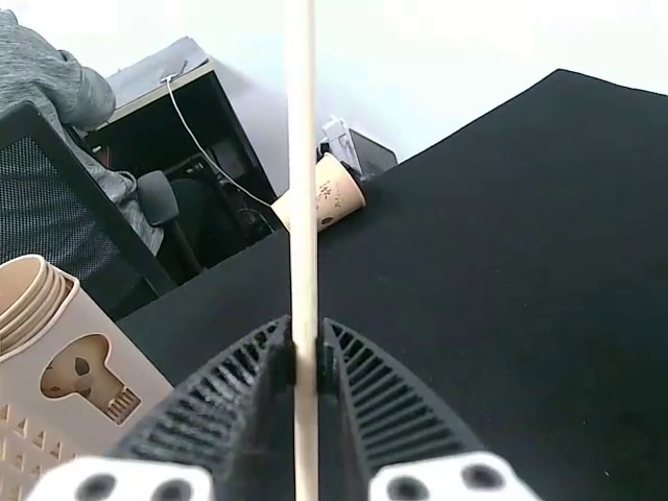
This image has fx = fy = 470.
Tell me if the spot at pixel (392, 289) is beyond 200 millimeters from the camera. Write 1 for yes and 0 for no.
1

How much distance separates the camera from the spot at pixel (55, 200), in millimetres? Digits only.
728

The spot at pixel (305, 145) is how far from the spot at pixel (55, 200), in millimetres? Digits only.
737

From this vantage point, how far off is the spot at pixel (220, 26), in millimetres? Digits only.
1645

Of the spot at pixel (340, 294) and the spot at pixel (305, 145), which one is farther from the camera?
spot at pixel (340, 294)

For the log: distance between the spot at pixel (340, 294) and the spot at pixel (411, 343), in millimetres? Digits only.
83

